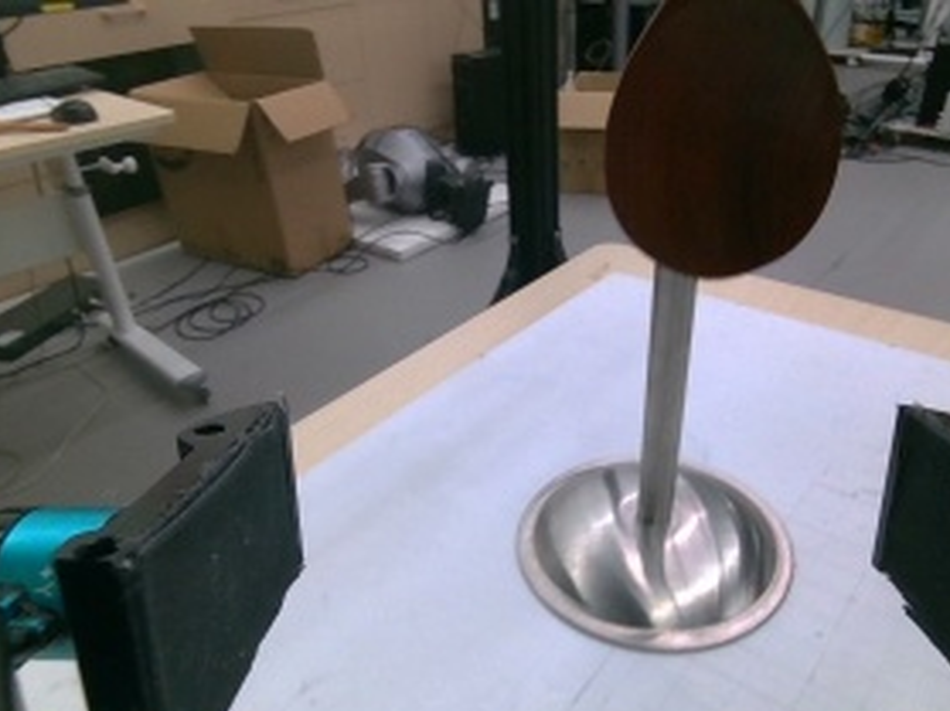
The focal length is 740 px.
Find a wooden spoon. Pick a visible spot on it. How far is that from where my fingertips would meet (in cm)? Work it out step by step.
Where the fingertips would meet: pixel (577, 457), depth ≈ 11.4 cm
Wooden spoon: pixel (726, 113), depth ≈ 22.6 cm
Ahead = object depth - fingertip depth = 22.6 - 11.4 = 11.2 cm
Right of the fingertips ≈ 5.6 cm
Down from the fingertips ≈ -9.8 cm
Total distance = √(ahead² + right² + down²) = √(11.2² + 5.6² + (-9.8)²) = 15.9 cm
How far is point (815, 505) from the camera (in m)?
0.43
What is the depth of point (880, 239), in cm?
242.1
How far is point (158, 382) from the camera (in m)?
1.78
